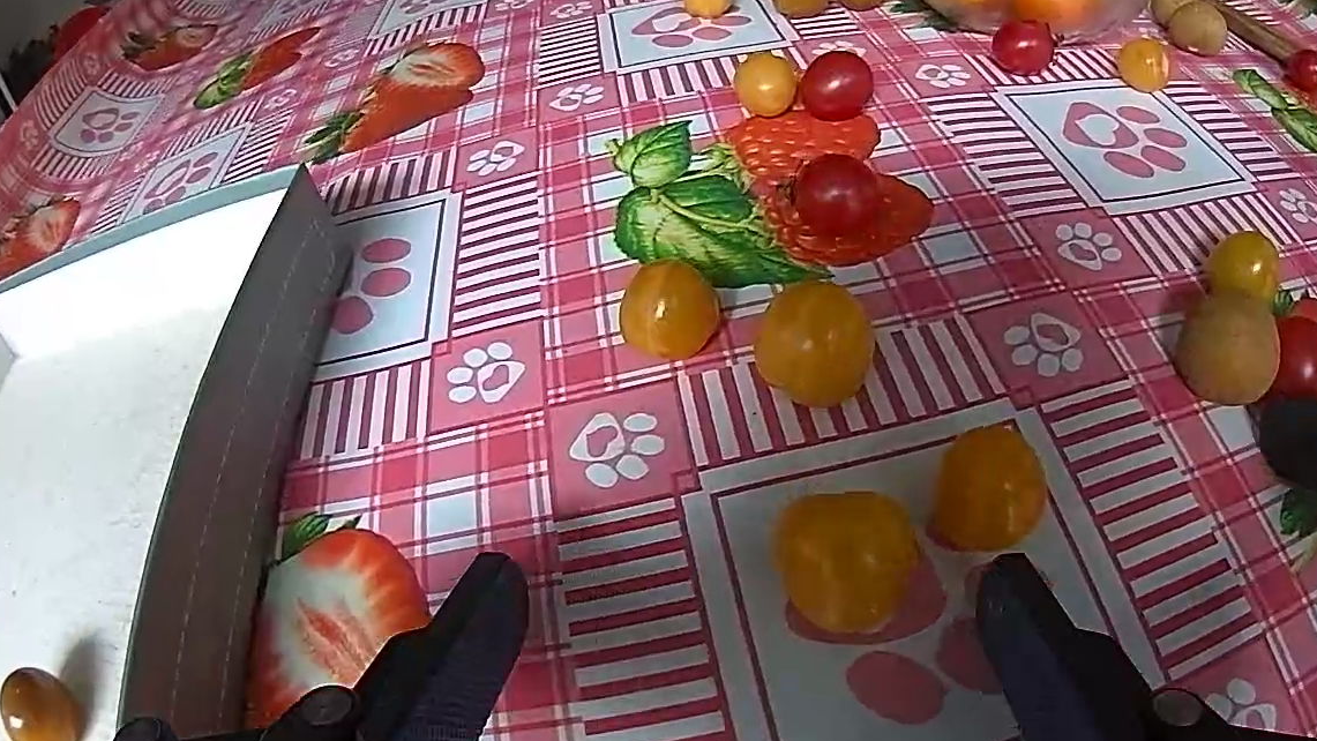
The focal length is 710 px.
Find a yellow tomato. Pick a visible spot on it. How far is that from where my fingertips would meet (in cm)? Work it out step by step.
Where the fingertips would meet: pixel (749, 558), depth ≈ 13.1 cm
Yellow tomato: pixel (846, 560), depth ≈ 10.9 cm
Ahead = object depth − fingertip depth = 10.9 − 13.1 = -2.2 cm
Right of the fingertips ≈ 1.5 cm
Down from the fingertips ≈ -0.5 cm
Distance = √(ahead² + right² + down²) = √((-2.2)² + 1.5² + (-0.5)²) = 2.7 cm
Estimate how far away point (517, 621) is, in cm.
10.6
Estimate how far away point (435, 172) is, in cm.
21.8
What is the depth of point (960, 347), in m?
0.157
